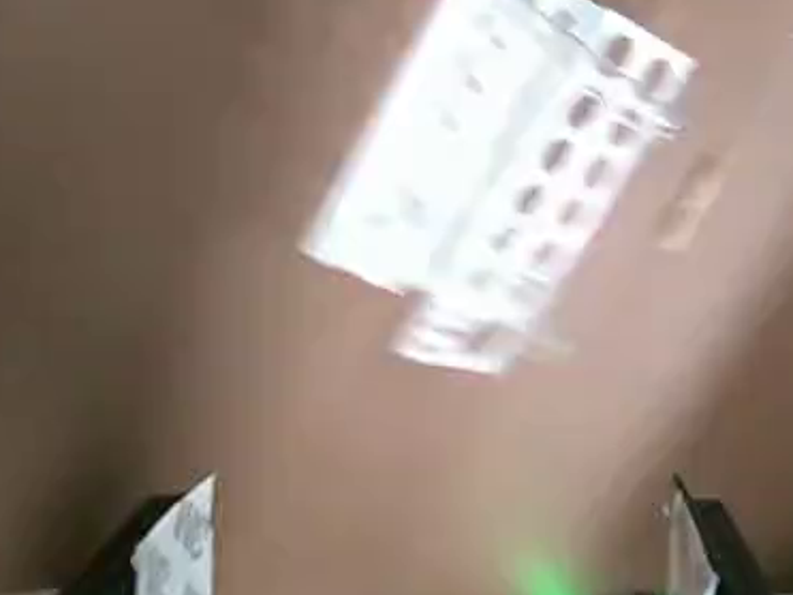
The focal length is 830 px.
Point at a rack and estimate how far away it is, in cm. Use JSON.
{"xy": [492, 174], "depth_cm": 58.1}
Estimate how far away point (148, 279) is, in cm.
49.8
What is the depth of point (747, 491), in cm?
118.8
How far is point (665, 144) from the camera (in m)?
0.651
